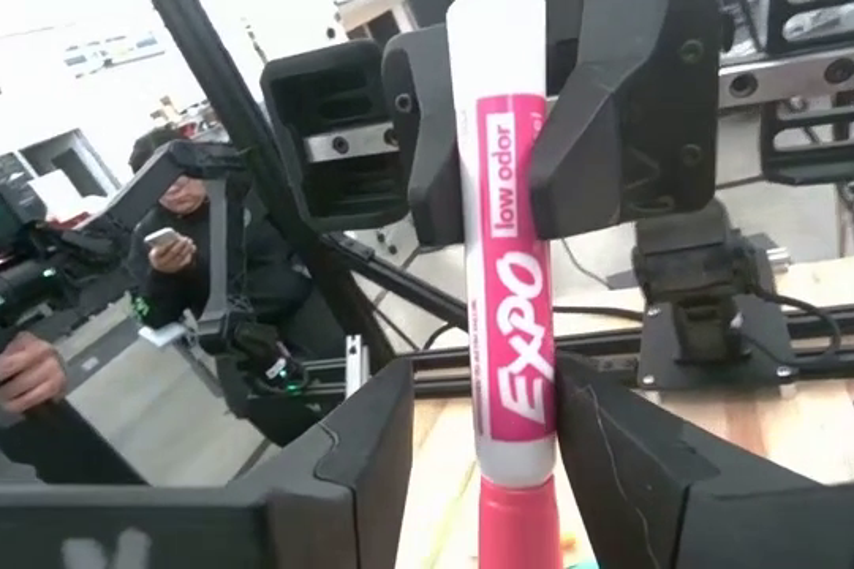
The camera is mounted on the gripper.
the pink-capped white marker near (510, 318) depth from viewpoint: 9.5cm
claw alignment to the pink-capped white marker near (510, 318): right 0.4cm, up 1.7cm
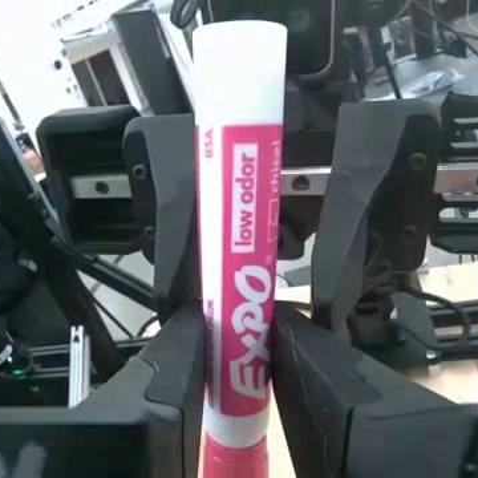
the pink marker near (235, 266) depth from viewpoint: 8.9cm
claw alignment to the pink marker near (235, 266): left 0.2cm, up 2.0cm
